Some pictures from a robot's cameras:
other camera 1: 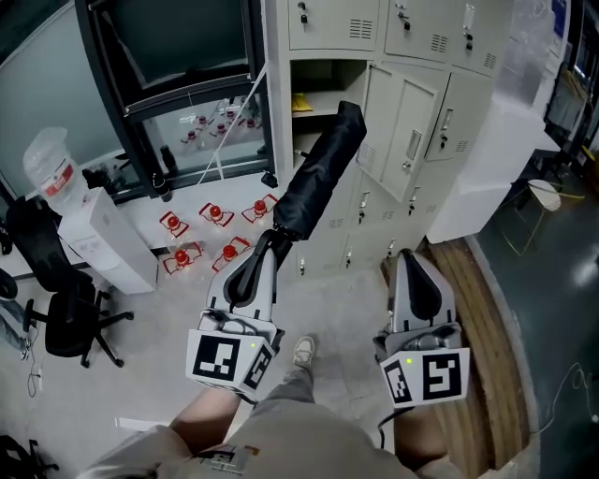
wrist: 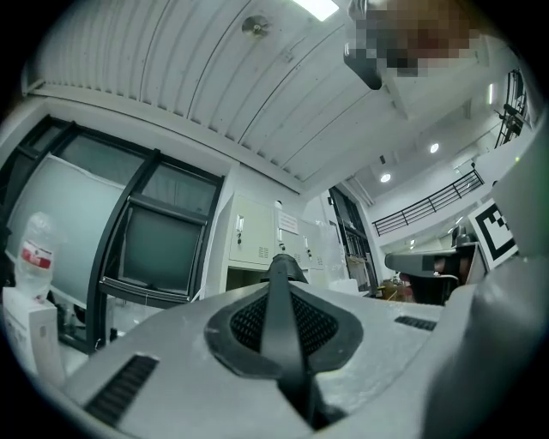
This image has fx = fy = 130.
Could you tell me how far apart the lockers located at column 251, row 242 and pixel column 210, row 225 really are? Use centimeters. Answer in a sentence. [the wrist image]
Measured point to point, the lockers located at column 251, row 242 and pixel column 210, row 225 are 76 centimetres apart.
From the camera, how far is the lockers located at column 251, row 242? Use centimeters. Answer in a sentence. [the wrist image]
The distance between the lens and the lockers located at column 251, row 242 is 75 centimetres.
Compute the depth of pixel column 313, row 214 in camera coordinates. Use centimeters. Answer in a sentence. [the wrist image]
Pixel column 313, row 214 sits 222 centimetres from the camera.
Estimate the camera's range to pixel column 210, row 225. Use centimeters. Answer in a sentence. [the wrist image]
The distance between the lens and pixel column 210, row 225 is 128 centimetres.
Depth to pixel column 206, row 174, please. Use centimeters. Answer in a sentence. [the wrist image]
From the lens, pixel column 206, row 174 is about 156 centimetres away.
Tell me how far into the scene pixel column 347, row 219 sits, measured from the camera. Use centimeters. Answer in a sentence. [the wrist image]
The distance between the lens and pixel column 347, row 219 is 424 centimetres.
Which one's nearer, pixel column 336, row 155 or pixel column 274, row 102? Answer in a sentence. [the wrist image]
Pixel column 336, row 155 and pixel column 274, row 102 differ in depth, and the closer of them is pixel column 274, row 102.
